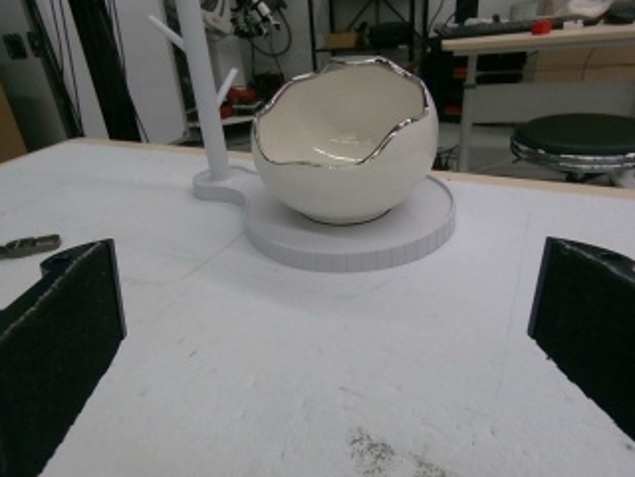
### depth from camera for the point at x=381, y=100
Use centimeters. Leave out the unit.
32.8

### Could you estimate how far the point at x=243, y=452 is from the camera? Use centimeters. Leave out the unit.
18.0

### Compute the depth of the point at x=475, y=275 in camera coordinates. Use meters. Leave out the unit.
0.279

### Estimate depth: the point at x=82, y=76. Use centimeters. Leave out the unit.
148.0

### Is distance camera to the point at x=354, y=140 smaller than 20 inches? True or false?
True

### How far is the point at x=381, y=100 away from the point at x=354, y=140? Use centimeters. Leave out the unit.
4.0

